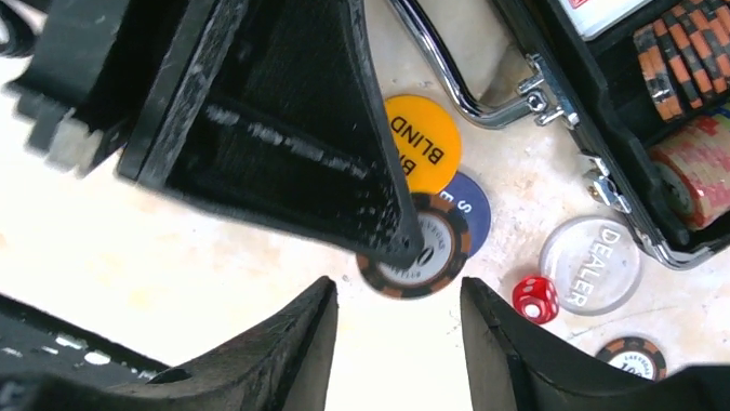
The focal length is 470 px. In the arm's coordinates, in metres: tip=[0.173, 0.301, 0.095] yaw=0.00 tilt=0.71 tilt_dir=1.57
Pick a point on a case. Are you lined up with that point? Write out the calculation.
Case: at (589, 68)
Going straight down, the gripper lands at: (404, 236)
Offset right in the picture ≈ 0.070 m
Offset up in the picture ≈ 0.073 m
Picture right, in the arm's axes = (cos(yaw), sin(yaw)) = (cos(0.00), sin(0.00)) = (1.000, 0.000)
Picture up, in the arm's axes = (-sin(yaw), cos(yaw)) = (0.000, 1.000)
Move = offset right * picture right + offset up * picture up = 0.070 * (1.000, 0.000) + 0.073 * (0.000, 1.000) = (0.070, 0.073) m
Target = tip + move = (0.173, 0.301) + (0.070, 0.073) = (0.243, 0.374) m
Distance to move = sqrt(0.070^2 + 0.073^2) = 0.101 m
Lined up (within 0.02 m)? 0.101 >= 0.02, so no
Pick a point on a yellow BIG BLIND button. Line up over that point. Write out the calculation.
Yellow BIG BLIND button: at (424, 130)
Going straight down, the gripper lands at: (404, 236)
Offset right in the picture ≈ 0.009 m
Offset up in the picture ≈ 0.051 m
Picture right, in the arm's axes = (cos(yaw), sin(yaw)) = (cos(0.00), sin(0.00)) = (1.000, 0.000)
Picture up, in the arm's axes = (-sin(yaw), cos(yaw)) = (0.000, 1.000)
Move = offset right * picture right + offset up * picture up = 0.009 * (1.000, 0.000) + 0.051 * (0.000, 1.000) = (0.009, 0.051) m
Target = tip + move = (0.173, 0.301) + (0.009, 0.051) = (0.182, 0.352) m
Distance to move = sqrt(0.009^2 + 0.051^2) = 0.052 m
Lined up before the move (within 0.02 m)? 0.052 >= 0.02, so no
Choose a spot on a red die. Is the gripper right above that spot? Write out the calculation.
Red die: at (535, 304)
Going straight down, the gripper lands at: (404, 236)
Offset right in the picture ≈ 0.062 m
Offset up in the picture ≈ -0.029 m
Picture right, in the arm's axes = (cos(yaw), sin(yaw)) = (cos(0.00), sin(0.00)) = (1.000, 0.000)
Picture up, in the arm's axes = (-sin(yaw), cos(yaw)) = (0.000, 1.000)
Move = offset right * picture right + offset up * picture up = 0.062 * (1.000, 0.000) + (-0.029) * (0.000, 1.000) = (0.062, -0.029) m
Target = tip + move = (0.173, 0.301) + (0.062, -0.029) = (0.235, 0.272) m
Distance to move = sqrt(0.062^2 + (-0.029)^2) = 0.068 m
Lined up (within 0.02 m)? 0.068 >= 0.02, so no
